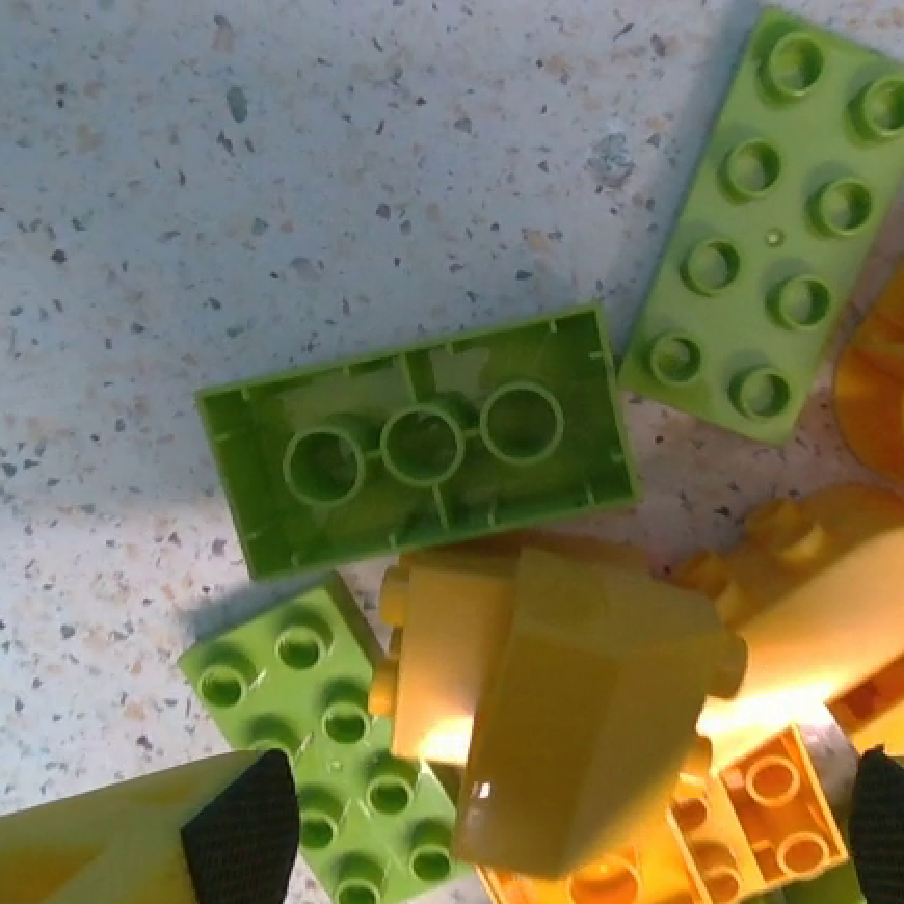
The green lego at [815, 140], length end to end, in centimetres? 6.3
How wide is the green lego at [815, 140], so I know how far to open the claw, in centimetres? 3.1
What depth does the camera see the green brick at [283, 680] at, in centimetres? 14.6
Camera distance of the green lego at [815, 140], in centimetres? 12.9
